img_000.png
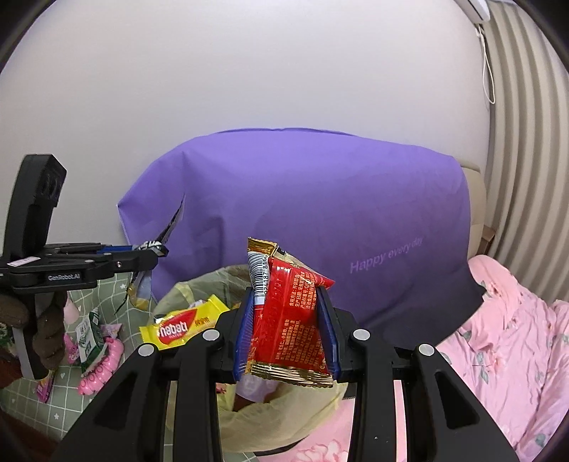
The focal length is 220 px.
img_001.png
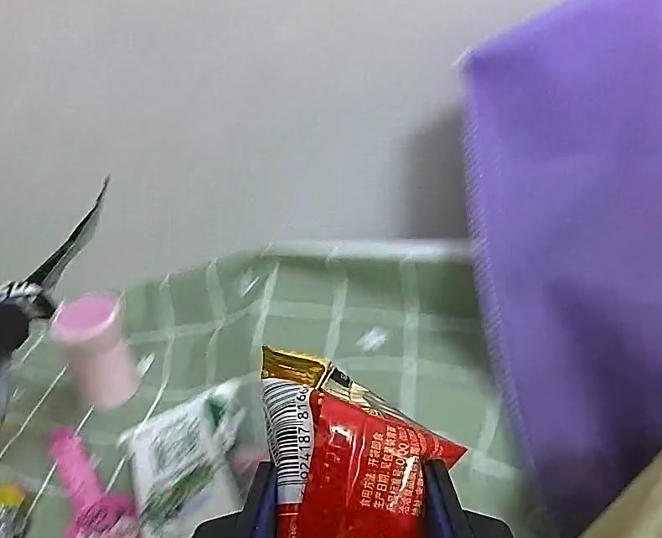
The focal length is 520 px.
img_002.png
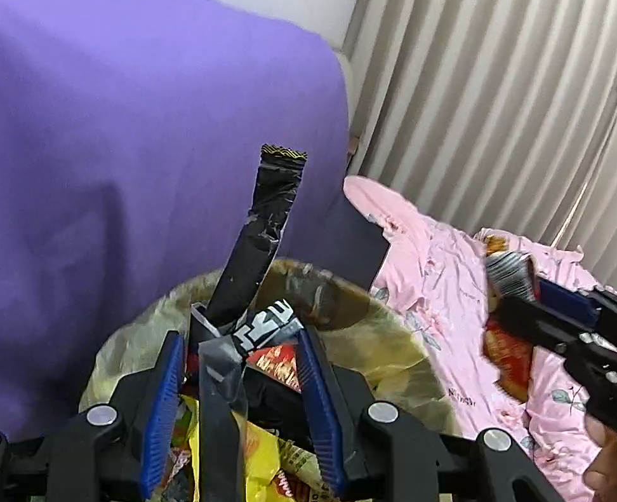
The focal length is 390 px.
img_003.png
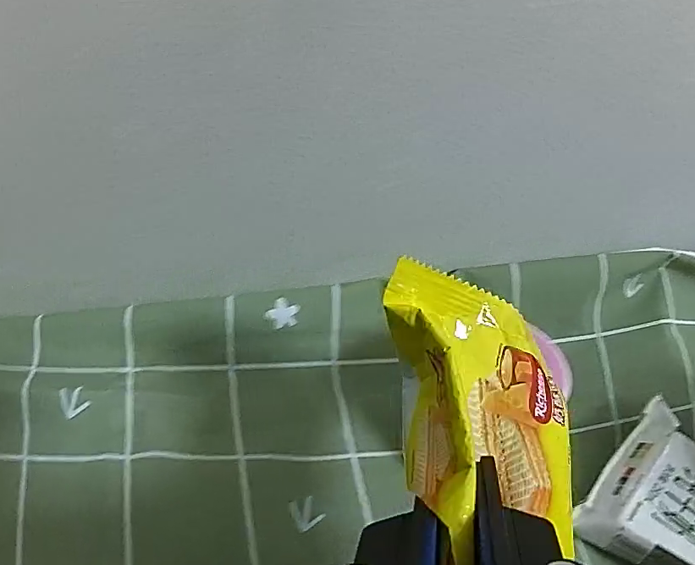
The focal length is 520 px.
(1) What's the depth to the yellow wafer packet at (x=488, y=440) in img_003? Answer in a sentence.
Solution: The estimated depth of the yellow wafer packet at (x=488, y=440) in img_003 from the camera is 0.11 metres.
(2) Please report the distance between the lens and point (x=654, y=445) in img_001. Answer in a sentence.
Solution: Looking through the camera, point (x=654, y=445) in img_001 is about 0.23 metres away.
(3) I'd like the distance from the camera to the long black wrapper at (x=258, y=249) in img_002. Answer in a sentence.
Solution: From where the picture was taken, the long black wrapper at (x=258, y=249) in img_002 is about 0.13 metres away.
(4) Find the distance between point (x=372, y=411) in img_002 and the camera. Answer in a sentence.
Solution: From the lens, point (x=372, y=411) in img_002 is about 0.08 metres away.
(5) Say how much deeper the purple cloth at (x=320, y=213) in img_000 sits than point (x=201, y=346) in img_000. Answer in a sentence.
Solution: The depth offset of the purple cloth at (x=320, y=213) in img_000 relative to point (x=201, y=346) in img_000 is 0.30 metres.
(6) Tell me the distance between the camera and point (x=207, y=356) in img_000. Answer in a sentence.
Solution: Measured from the camera, point (x=207, y=356) in img_000 is 0.06 metres away.
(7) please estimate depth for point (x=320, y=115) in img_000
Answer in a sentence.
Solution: Point (x=320, y=115) in img_000 has a depth from the camera of 0.42 metres.
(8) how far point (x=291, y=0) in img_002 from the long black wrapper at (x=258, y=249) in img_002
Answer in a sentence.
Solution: The 3D distance between point (x=291, y=0) in img_002 and the long black wrapper at (x=258, y=249) in img_002 comes to 0.80 metres.
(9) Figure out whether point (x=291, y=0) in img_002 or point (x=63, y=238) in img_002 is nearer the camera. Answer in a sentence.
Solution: Of point (x=291, y=0) in img_002 and point (x=63, y=238) in img_002, the one nearer the lens is point (x=63, y=238) in img_002.
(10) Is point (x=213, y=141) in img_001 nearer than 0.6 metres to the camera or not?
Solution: yes
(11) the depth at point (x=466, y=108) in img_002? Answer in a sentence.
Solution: Measured from the camera, point (x=466, y=108) in img_002 is 1.32 metres away.
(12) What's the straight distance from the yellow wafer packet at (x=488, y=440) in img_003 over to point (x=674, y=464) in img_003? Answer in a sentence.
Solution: The segment joining the yellow wafer packet at (x=488, y=440) in img_003 and point (x=674, y=464) in img_003 has a length of 0.16 metres.
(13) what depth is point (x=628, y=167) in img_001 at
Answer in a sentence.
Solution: Relative to the camera, point (x=628, y=167) in img_001 sits at a depth of 0.22 metres.
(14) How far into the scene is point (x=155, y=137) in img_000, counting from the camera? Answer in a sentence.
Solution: Point (x=155, y=137) in img_000 is at a depth of 0.32 metres.
